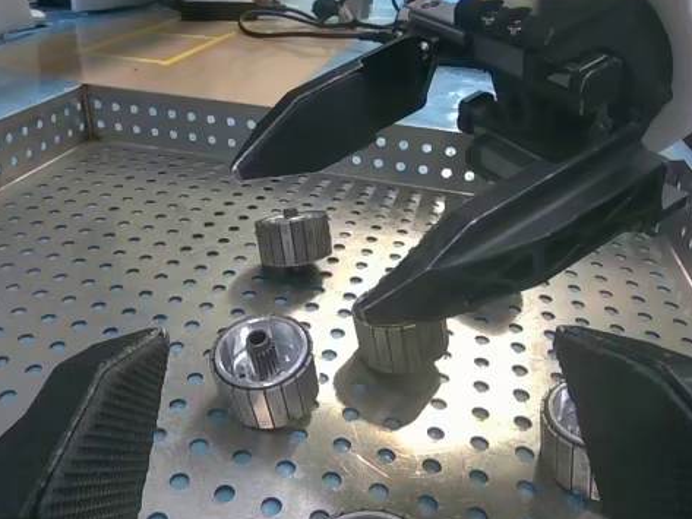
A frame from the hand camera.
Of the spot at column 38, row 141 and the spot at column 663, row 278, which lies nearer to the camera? The closer one is the spot at column 663, row 278.
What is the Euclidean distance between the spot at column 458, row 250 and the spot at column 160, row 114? I get 34.1 centimetres.
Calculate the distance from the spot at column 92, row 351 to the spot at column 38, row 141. 34.9 centimetres
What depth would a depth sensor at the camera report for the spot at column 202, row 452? The depth is 17.8 centimetres.
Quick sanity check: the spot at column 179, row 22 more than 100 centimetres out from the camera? No.
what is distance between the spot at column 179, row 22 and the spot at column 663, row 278 Estimated: 78.2 centimetres.
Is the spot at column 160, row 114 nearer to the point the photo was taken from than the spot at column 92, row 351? No.
